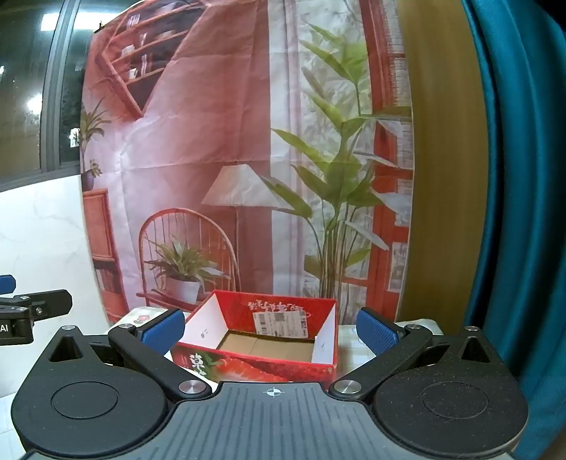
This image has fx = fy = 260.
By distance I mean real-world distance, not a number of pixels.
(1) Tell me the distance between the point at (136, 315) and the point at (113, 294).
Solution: approximately 14.6 inches
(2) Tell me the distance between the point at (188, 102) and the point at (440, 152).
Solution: approximately 29.7 inches
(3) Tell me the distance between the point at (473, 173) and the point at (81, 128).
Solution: approximately 56.9 inches
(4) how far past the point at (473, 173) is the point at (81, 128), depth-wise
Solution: approximately 10.4 inches
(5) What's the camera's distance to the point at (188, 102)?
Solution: approximately 27.6 inches
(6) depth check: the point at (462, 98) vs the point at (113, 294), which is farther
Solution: the point at (113, 294)
